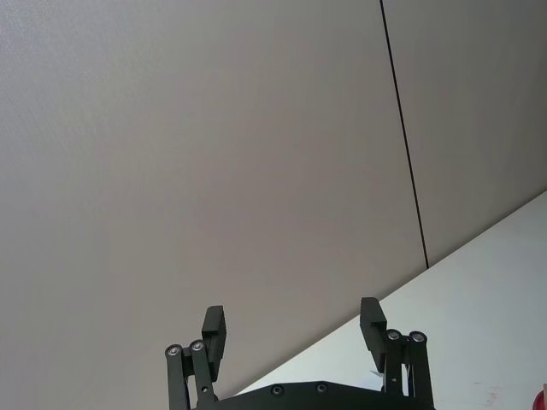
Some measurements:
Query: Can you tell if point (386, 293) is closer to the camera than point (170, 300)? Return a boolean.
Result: False
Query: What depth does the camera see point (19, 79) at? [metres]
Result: 0.271
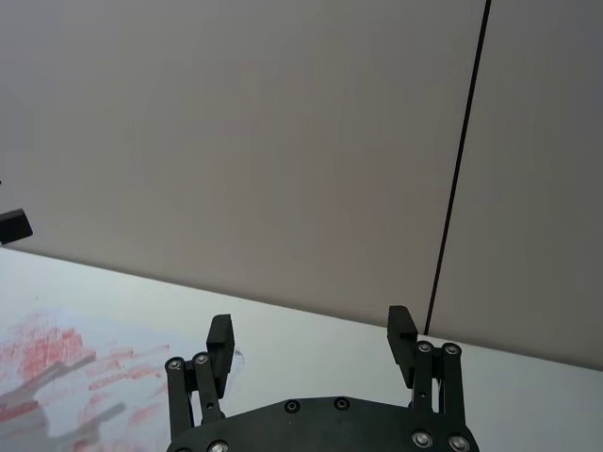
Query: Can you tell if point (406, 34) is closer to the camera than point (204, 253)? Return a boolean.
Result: True
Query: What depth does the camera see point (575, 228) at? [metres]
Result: 0.387
